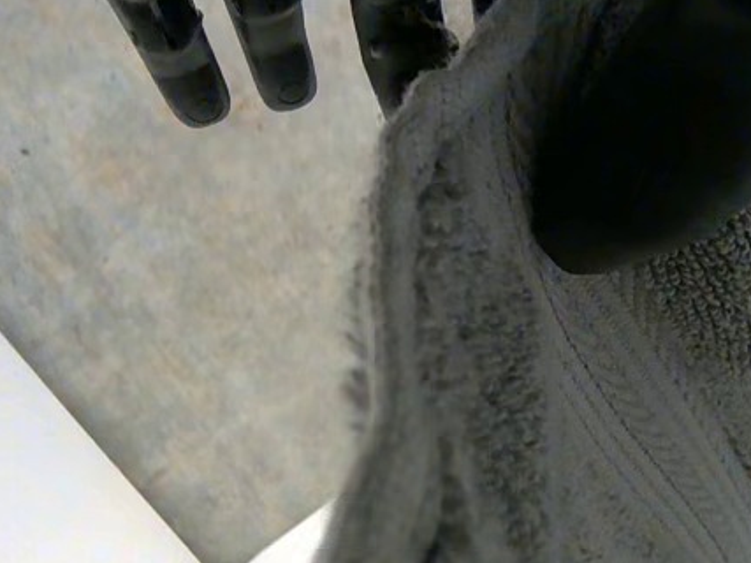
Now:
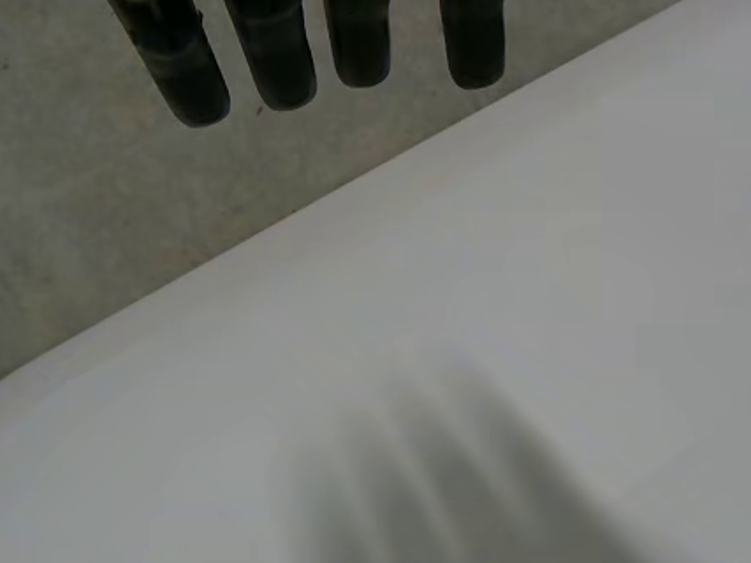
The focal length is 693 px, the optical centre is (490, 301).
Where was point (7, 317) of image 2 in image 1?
[251, 510]
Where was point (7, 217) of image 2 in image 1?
[250, 430]
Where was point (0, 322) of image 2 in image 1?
[246, 515]
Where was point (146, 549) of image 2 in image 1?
out of view
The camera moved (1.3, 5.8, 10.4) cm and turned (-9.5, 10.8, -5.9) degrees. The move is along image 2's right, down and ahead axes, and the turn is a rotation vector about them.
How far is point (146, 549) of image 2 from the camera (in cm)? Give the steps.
Match in image 1: out of view, so can't triangulate
Estimated depth: about 33.2 cm
